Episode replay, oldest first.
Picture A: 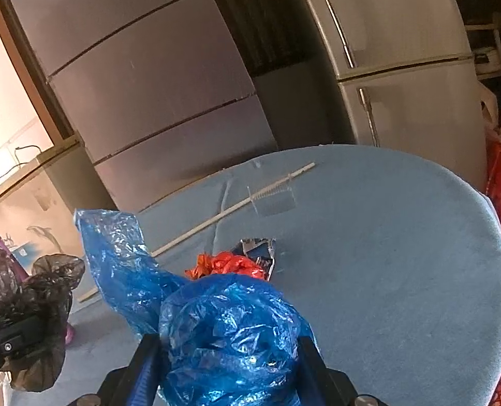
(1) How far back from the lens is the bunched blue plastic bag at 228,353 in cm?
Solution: 9.2 cm.
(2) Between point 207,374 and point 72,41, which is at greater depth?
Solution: Point 72,41.
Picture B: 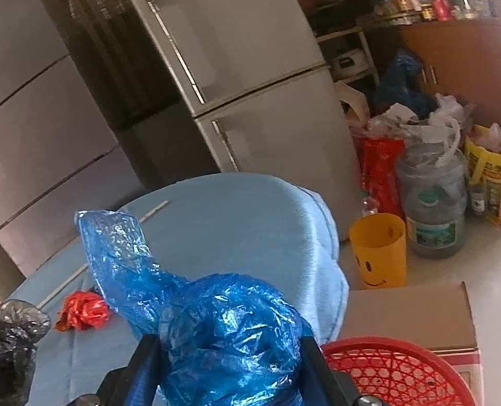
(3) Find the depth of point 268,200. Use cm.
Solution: 55.8 cm.
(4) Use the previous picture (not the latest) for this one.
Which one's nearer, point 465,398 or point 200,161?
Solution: Point 465,398.
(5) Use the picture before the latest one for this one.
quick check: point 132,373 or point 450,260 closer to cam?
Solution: Point 132,373.
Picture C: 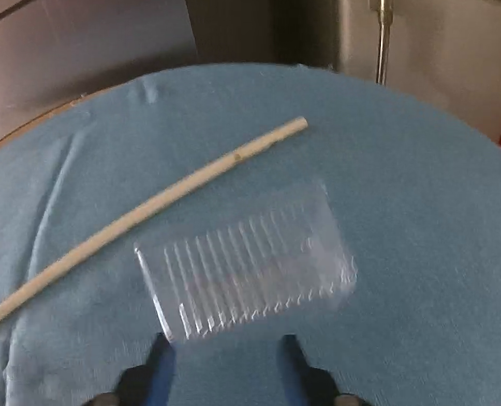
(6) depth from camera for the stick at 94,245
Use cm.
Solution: 18.0 cm.
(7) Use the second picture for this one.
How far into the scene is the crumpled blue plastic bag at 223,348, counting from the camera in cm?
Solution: 9.3 cm.
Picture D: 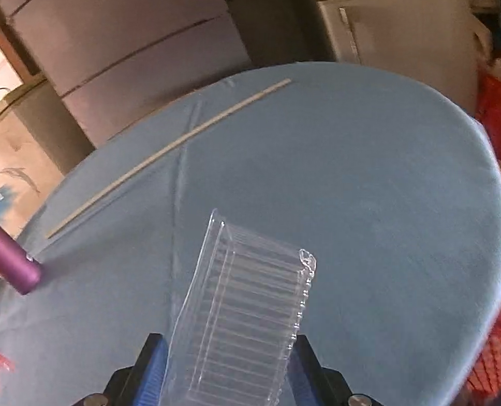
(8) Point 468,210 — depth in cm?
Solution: 25.8 cm.
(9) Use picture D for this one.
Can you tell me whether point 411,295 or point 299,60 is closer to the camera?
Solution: Point 411,295.
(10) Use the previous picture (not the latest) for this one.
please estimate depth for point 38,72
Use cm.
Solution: 38.5 cm.
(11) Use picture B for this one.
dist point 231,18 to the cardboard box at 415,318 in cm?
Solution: 97.7 cm.
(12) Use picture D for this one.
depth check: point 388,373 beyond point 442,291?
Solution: No.
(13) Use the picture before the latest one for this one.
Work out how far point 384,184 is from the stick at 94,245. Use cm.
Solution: 19.0 cm.
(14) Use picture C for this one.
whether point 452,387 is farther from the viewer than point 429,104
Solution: No.
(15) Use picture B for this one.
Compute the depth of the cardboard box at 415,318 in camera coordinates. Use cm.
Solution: 42.7 cm.
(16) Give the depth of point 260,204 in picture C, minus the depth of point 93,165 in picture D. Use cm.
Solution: -50.3 cm.
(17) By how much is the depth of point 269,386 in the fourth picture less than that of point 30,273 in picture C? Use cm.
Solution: 3.8 cm.
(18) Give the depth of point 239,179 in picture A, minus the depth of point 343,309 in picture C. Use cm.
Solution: 63.5 cm.
